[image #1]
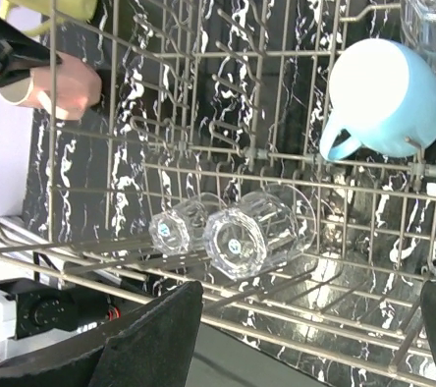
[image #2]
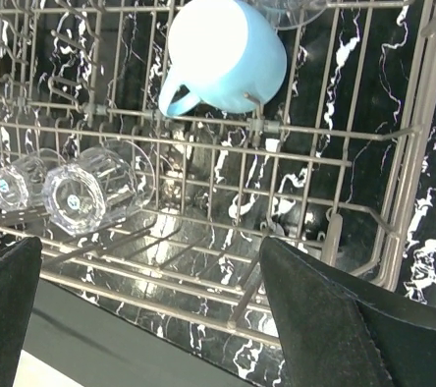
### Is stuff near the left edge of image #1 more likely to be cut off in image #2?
yes

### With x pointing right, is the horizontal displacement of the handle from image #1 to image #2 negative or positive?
negative

